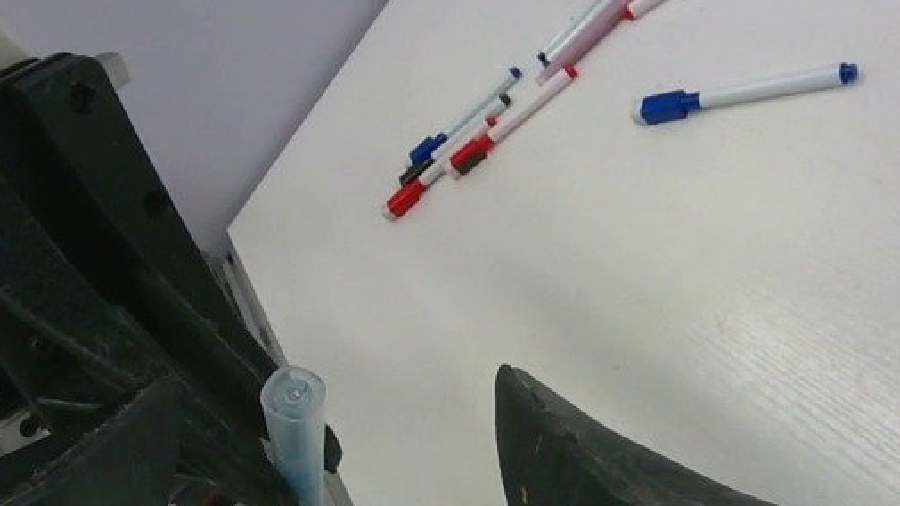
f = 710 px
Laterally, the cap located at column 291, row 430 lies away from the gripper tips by 1.1 centimeters to the left.
